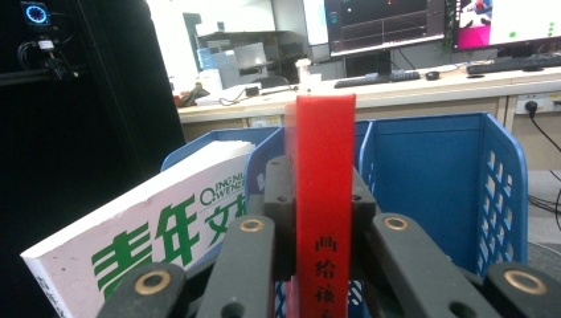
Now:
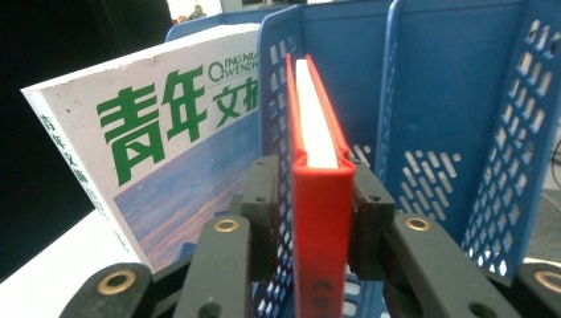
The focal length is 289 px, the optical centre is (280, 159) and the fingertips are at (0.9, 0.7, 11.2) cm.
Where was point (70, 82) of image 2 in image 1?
[68, 243]
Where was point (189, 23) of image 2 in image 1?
[183, 148]
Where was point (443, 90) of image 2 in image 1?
[424, 200]
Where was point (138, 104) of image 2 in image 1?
[132, 244]
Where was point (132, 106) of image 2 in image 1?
[126, 248]
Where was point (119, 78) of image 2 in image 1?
[115, 226]
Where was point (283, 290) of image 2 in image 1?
out of view
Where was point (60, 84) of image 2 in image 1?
[58, 246]
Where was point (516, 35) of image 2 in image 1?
[480, 156]
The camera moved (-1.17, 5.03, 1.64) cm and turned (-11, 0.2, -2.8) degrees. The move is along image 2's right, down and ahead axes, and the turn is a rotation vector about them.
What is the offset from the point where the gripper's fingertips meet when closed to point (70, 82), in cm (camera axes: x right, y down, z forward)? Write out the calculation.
Same point in image 1: (68, 243)
Lens distortion: small
Corrected for the turn = (68, 243) rotated by (11, -0.2, 2.8) degrees = (71, 175)
Shift in y = 175 - 82 = 93 px
Pixels from centre = 175 - 159 = 16 px
Depth = (focal length * move down - pixels from centre * move ahead) / shift = (289 * 5.03 - 16 * 1.64) / 93 = (1453.67 - 26.24) / 93 = 1427.43 / 93 = 15.3 cm
Right of the camera = (x - centre x) * depth / focal length = (70 - 280) * 15.3 / 289 = -11.1 cm
Down from the camera = (y - centre y) * depth / focal length = (82 - 159) * 15.3 / 289 = -4.1 cm
From the fingertips = (right, down, depth) - fingertips = (-11.1, -4.1, 15.3) - (0.9, 0.7, 11.2) = (-12.0, -4.8, 4.1) cm
Is that point where the fingertips would close? no
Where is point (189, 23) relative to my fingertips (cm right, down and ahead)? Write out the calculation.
Same point in image 1: (183, 148)
Lens distortion: small
Corrected for the turn = (183, 148) rotated by (11, -0.2, 2.8) degrees = (181, 86)
Shift in y = 86 - 23 = 63 px
Pixels from centre = 86 - 159 = -73 px
Depth = (focal length * move down - pixels from centre * move ahead) / shift = (289 * 5.03 - (-73) * 1.64) / 63 = (1453.67 - (-119.72)) / 63 = 1573.39 / 63 = 25.0 cm
Right of the camera ~ -7.9 cm
Down from the camera ~ -11.9 cm
From the fingertips = (right, down, depth) - fingertips = (-7.9, -11.9, 25.0) - (0.9, 0.7, 11.2) = (-8.8, -12.6, 13.8) cm
Is that point where the fingertips would close? no
